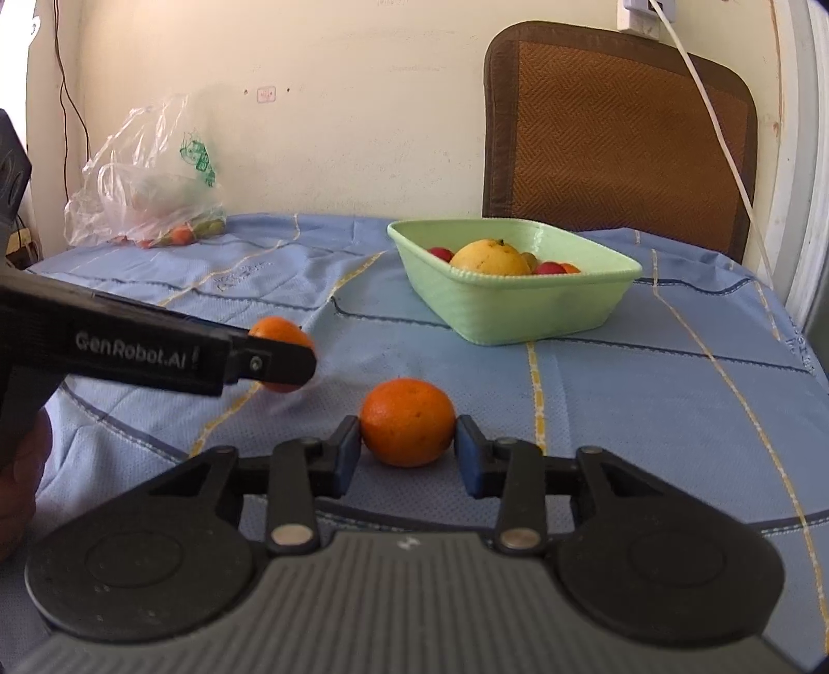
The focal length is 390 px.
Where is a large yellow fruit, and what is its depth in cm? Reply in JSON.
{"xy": [487, 256], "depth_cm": 24.8}
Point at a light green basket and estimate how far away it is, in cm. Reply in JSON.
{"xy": [487, 310], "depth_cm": 23.2}
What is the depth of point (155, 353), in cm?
9.1
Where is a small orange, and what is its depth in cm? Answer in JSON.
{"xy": [407, 417], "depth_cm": 13.3}
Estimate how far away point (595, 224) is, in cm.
43.4
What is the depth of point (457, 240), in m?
0.374
